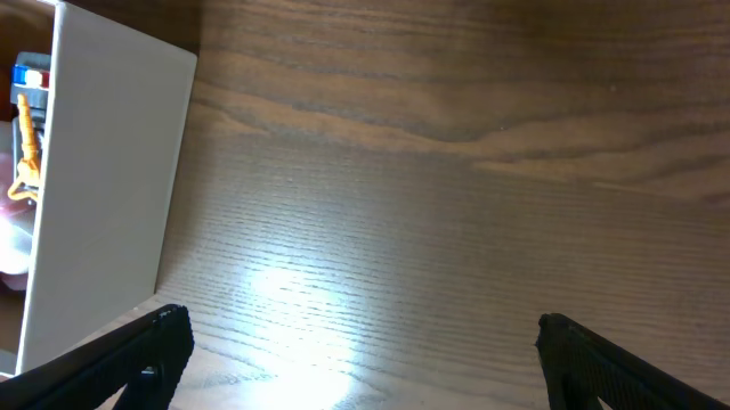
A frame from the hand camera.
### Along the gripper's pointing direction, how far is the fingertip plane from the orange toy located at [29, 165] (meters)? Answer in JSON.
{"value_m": 0.117}

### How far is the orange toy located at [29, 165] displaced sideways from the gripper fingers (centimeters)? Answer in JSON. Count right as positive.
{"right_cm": -18.2}

